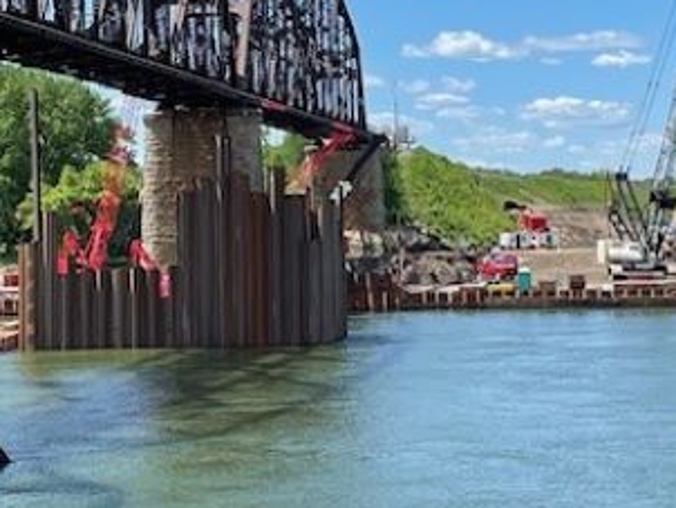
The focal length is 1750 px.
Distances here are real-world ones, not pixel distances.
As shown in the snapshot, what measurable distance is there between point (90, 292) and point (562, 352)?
19.1m

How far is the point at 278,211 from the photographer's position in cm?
6816

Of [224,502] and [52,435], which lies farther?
[52,435]

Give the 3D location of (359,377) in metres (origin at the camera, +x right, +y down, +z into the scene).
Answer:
(0.69, 4.04, 57.85)

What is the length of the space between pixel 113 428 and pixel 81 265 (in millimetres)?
35798

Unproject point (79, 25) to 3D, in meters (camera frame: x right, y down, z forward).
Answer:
(-9.52, -8.41, 63.83)

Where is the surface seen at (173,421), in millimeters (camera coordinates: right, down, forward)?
(-4239, 4322, 45103)

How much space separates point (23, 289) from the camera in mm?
71053

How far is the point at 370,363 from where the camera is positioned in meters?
63.6

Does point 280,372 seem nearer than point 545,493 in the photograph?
No

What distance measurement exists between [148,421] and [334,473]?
10193mm

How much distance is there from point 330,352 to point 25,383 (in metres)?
15.4

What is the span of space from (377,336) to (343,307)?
3.73m

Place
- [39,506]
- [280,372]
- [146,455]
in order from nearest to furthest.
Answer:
[39,506]
[146,455]
[280,372]

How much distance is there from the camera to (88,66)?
69663 millimetres

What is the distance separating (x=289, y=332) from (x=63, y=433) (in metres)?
27.7

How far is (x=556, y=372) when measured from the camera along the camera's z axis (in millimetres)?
60939

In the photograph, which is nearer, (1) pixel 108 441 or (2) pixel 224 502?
(2) pixel 224 502

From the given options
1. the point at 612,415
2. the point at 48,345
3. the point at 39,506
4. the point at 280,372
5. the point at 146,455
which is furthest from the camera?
the point at 48,345

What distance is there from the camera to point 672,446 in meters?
41.0

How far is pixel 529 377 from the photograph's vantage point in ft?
194

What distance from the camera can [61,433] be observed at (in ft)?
141

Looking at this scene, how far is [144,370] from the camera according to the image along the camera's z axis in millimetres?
60424
